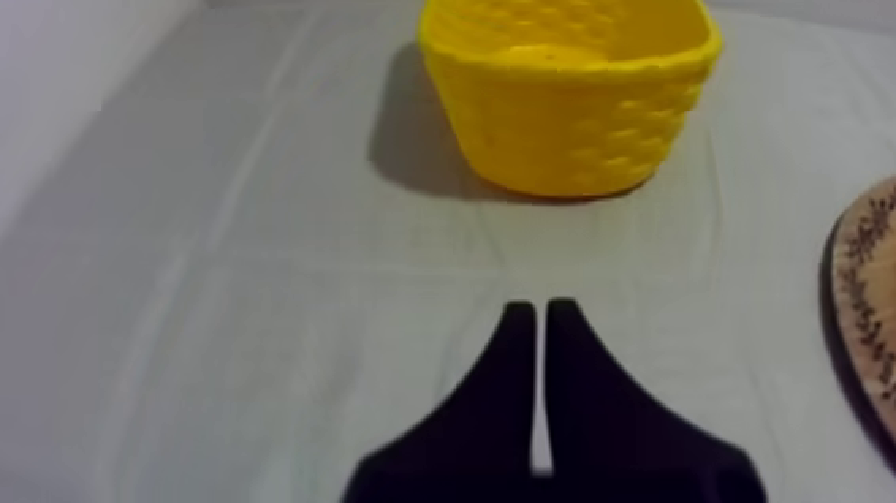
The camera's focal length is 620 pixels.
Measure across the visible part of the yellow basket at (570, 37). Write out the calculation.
True size ~ 17.3 cm
Opposite edges: (422, 45), (701, 85)
Size in the image = sqrt((701 - 422)**2 + (85 - 45)**2) = 282 px
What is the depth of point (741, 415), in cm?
30.4
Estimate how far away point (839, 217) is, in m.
0.425
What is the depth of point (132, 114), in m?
0.488
